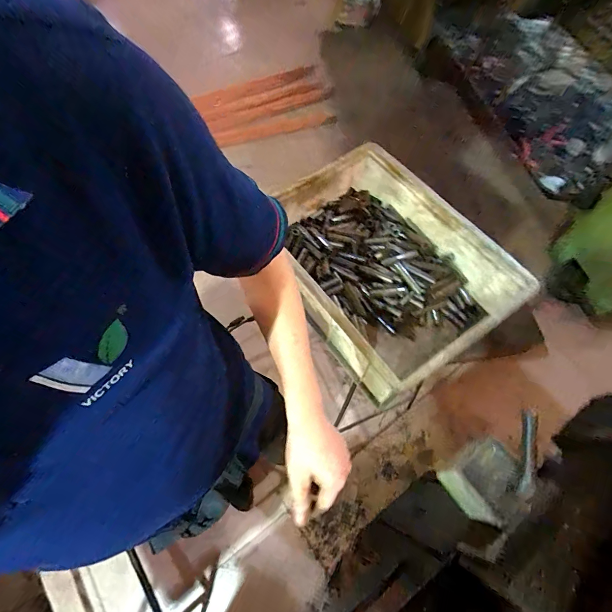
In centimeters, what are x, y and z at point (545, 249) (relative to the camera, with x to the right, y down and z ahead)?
(113.9, -26.8, 164.2)

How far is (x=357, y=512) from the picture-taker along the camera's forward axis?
1.15 metres

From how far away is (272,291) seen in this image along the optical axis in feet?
1.24

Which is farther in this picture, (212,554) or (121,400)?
(212,554)

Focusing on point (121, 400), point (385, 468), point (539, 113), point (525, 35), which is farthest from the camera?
point (525, 35)

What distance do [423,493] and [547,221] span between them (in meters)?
1.32

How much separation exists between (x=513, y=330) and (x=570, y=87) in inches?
51.21

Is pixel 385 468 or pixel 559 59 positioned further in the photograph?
pixel 559 59

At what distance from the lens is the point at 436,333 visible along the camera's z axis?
0.75 m

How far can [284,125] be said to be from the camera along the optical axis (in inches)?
94.99

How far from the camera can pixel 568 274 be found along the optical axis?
5.101ft

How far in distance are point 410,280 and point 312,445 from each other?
0.45m

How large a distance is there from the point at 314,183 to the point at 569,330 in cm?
153.1

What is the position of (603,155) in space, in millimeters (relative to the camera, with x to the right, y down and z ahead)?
(1279, -648, 1482)

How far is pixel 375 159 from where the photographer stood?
2.572 ft

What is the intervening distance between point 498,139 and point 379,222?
143.6cm

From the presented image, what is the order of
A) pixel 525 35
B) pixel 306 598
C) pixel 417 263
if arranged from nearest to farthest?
pixel 417 263 → pixel 306 598 → pixel 525 35

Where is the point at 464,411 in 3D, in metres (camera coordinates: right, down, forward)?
(0.600, 0.400, 1.307)

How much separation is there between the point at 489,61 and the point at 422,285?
194.3 cm

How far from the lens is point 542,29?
1.62 m

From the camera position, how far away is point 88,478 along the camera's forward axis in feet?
0.77

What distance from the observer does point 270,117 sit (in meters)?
2.40

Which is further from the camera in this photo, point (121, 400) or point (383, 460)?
point (383, 460)
